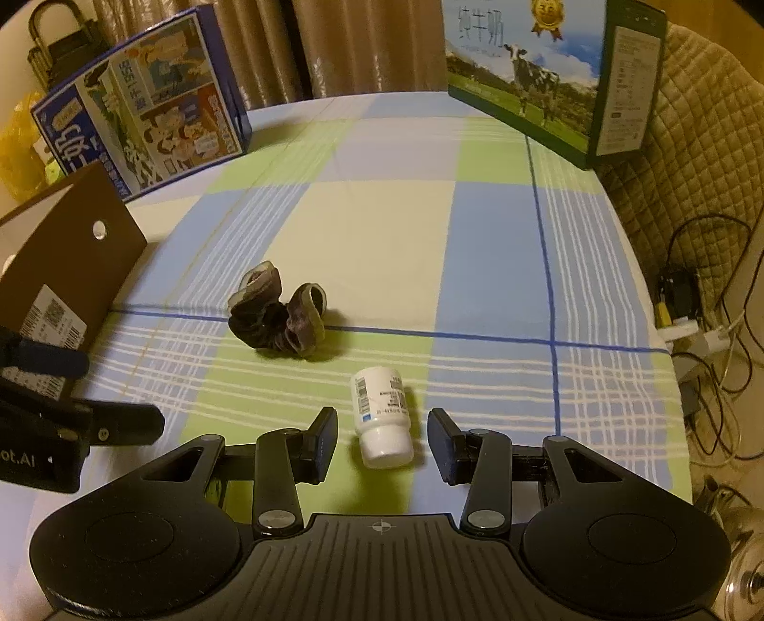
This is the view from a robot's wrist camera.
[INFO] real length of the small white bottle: 5 centimetres
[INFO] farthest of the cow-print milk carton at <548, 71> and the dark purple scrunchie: The cow-print milk carton
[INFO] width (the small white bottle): 3 centimetres
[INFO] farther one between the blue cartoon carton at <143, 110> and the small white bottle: The blue cartoon carton
